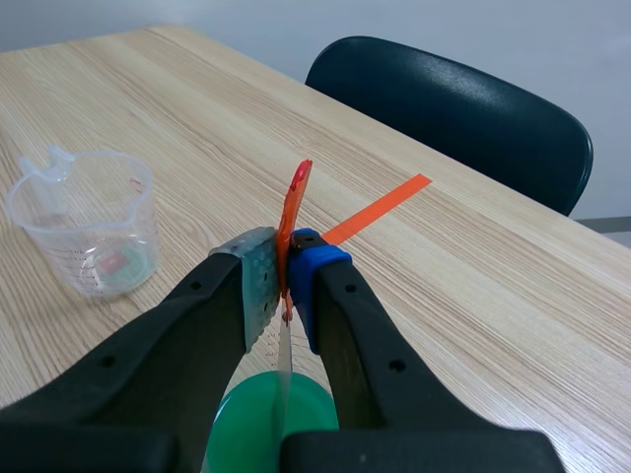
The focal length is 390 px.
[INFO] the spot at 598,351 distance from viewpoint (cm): 30
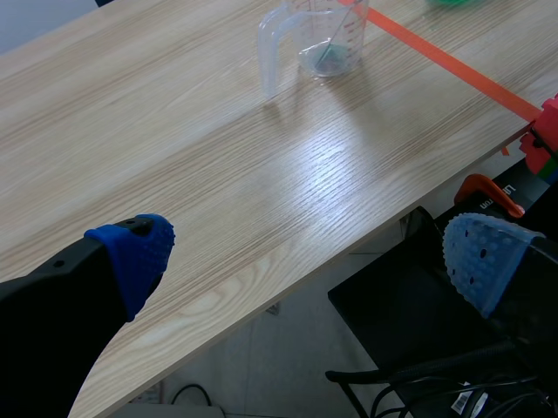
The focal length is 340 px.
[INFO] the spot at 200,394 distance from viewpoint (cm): 93
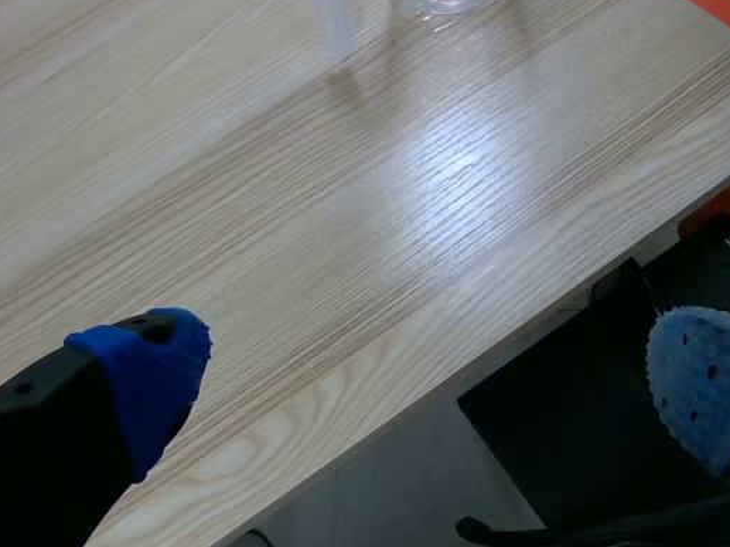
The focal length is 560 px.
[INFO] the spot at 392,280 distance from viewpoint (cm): 28
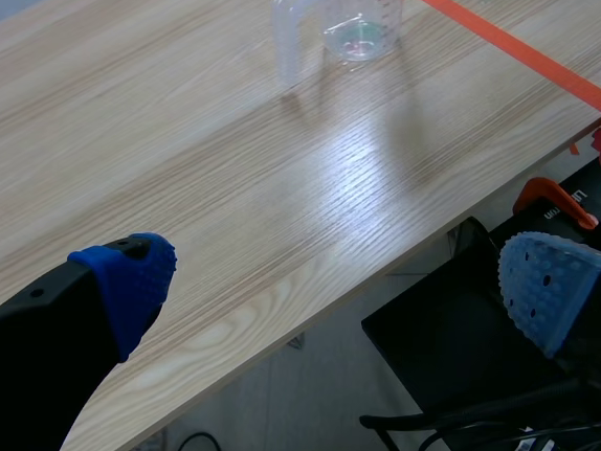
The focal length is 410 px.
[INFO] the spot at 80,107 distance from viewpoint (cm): 44
